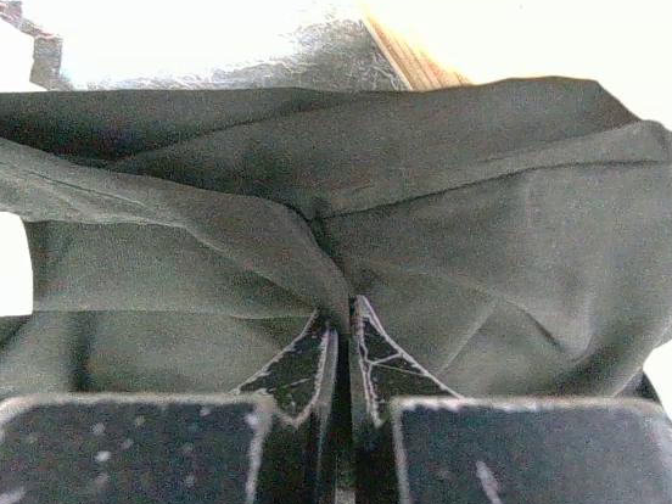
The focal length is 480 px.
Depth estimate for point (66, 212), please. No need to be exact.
I'd say 6 in.
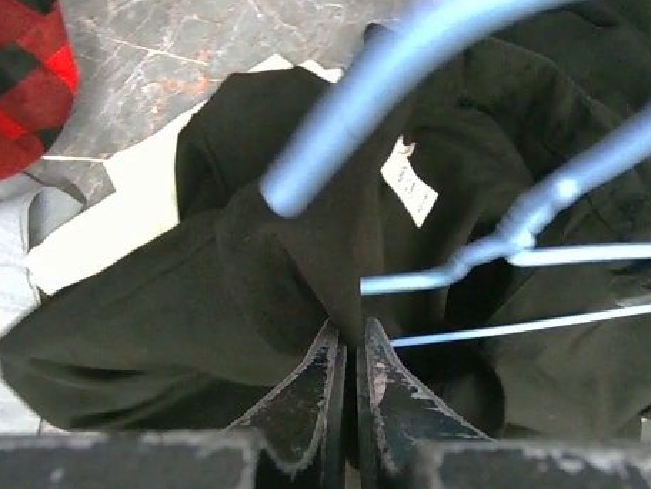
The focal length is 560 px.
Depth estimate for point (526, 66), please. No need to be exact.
I'd say 11 in.
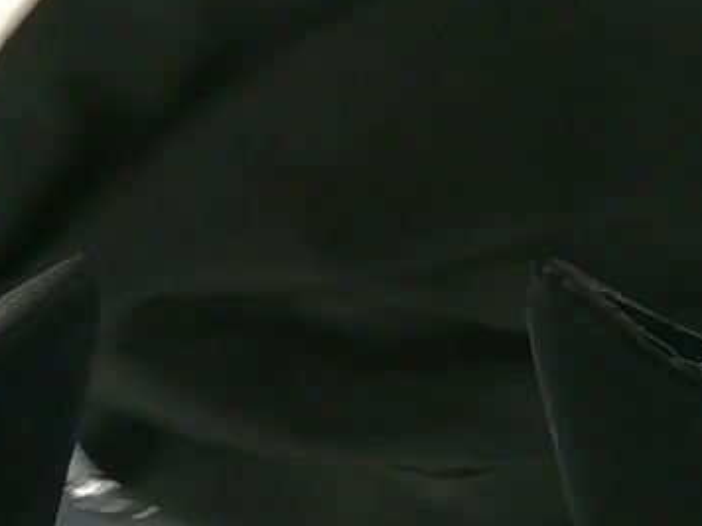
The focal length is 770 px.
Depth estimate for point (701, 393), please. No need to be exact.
I'd say 3 in.
